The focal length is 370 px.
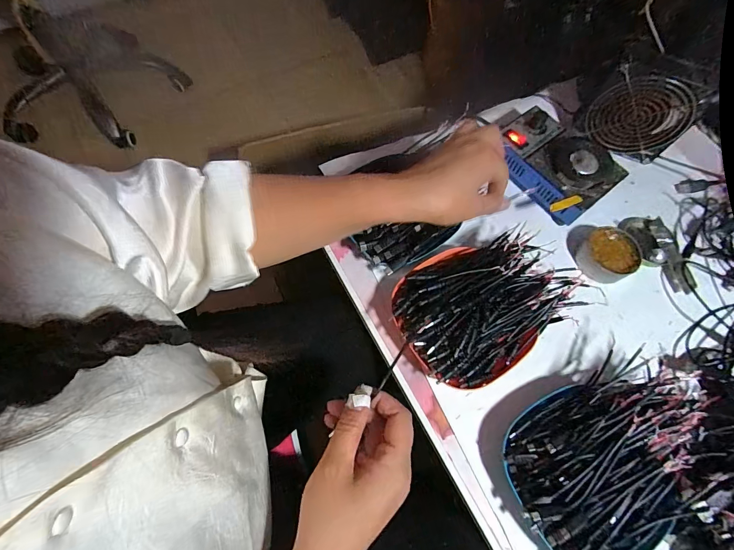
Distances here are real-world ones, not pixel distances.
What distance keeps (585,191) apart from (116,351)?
1.603ft

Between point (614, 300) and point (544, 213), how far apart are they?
132mm

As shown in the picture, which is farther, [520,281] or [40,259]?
[520,281]

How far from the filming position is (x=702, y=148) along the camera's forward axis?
0.541m

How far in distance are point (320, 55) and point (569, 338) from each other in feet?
4.302

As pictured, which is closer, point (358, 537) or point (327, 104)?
point (358, 537)

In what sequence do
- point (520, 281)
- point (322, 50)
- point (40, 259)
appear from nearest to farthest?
point (40, 259) → point (520, 281) → point (322, 50)

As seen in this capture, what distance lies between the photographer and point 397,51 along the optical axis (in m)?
1.251

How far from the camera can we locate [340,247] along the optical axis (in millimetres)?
437

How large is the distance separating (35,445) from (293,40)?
4.747ft

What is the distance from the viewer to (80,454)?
0.613ft

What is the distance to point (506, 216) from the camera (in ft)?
1.537

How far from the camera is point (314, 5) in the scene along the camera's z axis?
1.198 meters

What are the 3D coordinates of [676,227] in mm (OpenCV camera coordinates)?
(400, -61, 476)

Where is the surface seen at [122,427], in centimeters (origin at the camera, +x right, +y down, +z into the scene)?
(-14.1, 8.8, 21.1)

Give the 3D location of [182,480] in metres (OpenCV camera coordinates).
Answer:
(-0.116, 0.130, 0.232)

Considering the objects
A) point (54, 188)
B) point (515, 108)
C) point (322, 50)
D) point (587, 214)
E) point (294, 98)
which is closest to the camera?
point (54, 188)

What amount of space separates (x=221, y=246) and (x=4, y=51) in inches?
46.60

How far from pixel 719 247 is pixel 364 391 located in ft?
1.565

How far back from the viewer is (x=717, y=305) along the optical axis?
0.432 m

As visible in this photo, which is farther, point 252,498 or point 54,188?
point 252,498

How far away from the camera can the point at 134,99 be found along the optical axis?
4.238ft

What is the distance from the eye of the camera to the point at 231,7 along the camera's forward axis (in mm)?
1243
